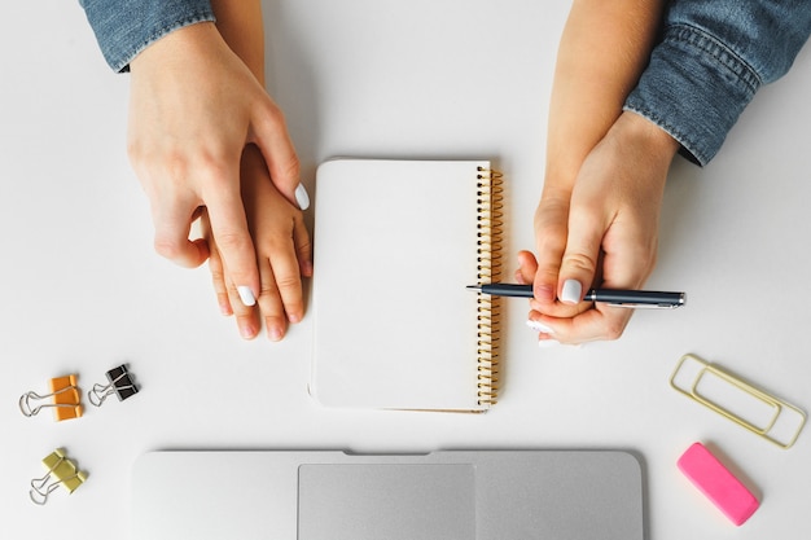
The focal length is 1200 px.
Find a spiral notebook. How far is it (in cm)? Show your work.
Pixel: (406, 284)
Edge pixels: (406, 162), (406, 408)
Size in pixels = 408 - 162 = 246 px
Actual size ~ 15.9 cm
Depth = focal length * actual size / size in pixels = 1200 * 15.9 / 246 = 77.6 cm
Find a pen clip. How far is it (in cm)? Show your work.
Pixel: (643, 306)
Edge pixels: (605, 302), (680, 304)
Size in pixels = sqrt((680 - 605)**2 + (304 - 302)**2) = 75 px
Actual size ~ 4.5 cm
Depth = focal length * actual size / size in pixels = 1200 * 4.5 / 75 = 72.0 cm
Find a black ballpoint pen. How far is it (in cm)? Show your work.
Pixel: (597, 297)
Edge pixels: (468, 286), (685, 299)
Size in pixels = sqrt((685 - 468)**2 + (299 - 286)**2) = 217 px
Actual size ~ 12.9 cm
Depth = focal length * actual size / size in pixels = 1200 * 12.9 / 217 = 71.3 cm
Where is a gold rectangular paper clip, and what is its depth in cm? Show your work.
Pixel: (739, 400)
Edge pixels: (676, 368), (798, 433)
Size in pixels = sqrt((798 - 676)**2 + (433 - 368)**2) = 138 px
Actual size ~ 8.8 cm
Depth = focal length * actual size / size in pixels = 1200 * 8.8 / 138 = 76.5 cm
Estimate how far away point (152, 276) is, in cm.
78.5
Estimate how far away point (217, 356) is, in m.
0.78
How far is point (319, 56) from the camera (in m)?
0.81
